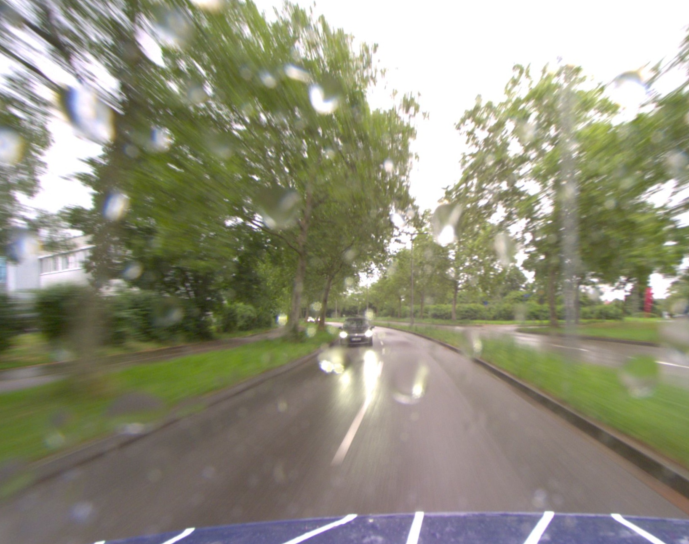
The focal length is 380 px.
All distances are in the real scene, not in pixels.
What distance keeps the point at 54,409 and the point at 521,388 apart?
8017 mm

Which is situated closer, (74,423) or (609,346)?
(74,423)

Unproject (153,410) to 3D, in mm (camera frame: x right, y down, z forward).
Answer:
(-3120, 2378, 7007)

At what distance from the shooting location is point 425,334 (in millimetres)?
27389

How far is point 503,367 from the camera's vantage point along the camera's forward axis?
8.90m

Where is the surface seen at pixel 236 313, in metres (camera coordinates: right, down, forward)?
(-8.34, 3.61, 33.77)

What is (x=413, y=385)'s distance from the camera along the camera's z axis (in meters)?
8.98

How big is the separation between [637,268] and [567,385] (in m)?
21.0

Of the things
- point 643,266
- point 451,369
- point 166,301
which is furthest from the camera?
point 166,301

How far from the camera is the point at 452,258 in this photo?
180ft

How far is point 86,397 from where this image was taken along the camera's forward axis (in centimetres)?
762

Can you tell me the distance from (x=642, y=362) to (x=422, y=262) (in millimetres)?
39776

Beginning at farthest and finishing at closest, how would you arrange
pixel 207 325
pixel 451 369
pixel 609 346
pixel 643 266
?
pixel 207 325 > pixel 643 266 > pixel 609 346 > pixel 451 369

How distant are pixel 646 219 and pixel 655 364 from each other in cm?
1787

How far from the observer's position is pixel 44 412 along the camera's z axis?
23.5 ft

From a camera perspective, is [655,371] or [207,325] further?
[207,325]

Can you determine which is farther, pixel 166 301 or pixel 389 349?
pixel 166 301

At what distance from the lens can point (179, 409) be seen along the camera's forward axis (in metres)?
7.30

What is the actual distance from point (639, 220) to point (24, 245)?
37.0 metres

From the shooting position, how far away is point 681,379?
24.8 feet

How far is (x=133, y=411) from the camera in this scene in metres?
7.22

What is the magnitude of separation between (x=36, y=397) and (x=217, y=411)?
3092 millimetres

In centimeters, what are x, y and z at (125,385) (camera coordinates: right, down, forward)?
(-497, 273, 996)
